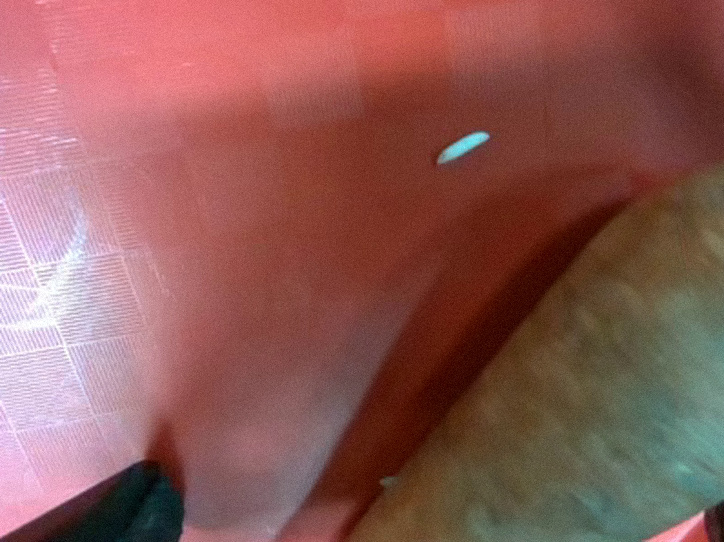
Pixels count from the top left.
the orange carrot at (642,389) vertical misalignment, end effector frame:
29 mm up
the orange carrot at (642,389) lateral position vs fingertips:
25 mm to the right
